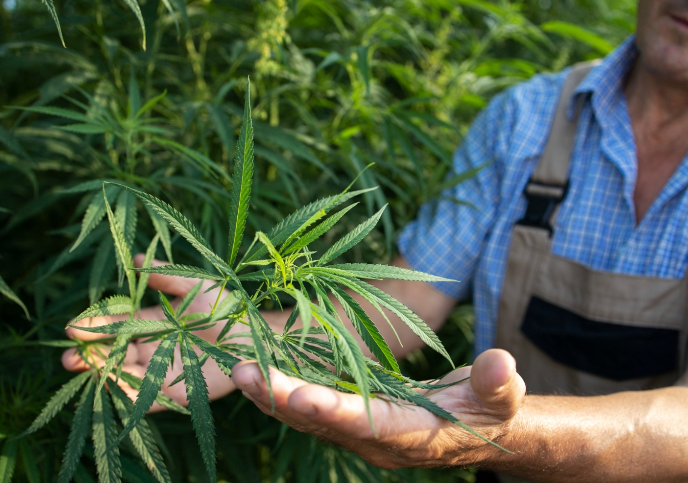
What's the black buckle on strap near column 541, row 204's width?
The black buckle on strap near column 541, row 204: about 5.2 cm.
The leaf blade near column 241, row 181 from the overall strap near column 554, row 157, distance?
Somewhere around 49.2 cm.
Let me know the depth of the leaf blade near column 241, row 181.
About 50.4 cm from the camera.
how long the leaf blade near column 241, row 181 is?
My estimate is 11.7 cm.
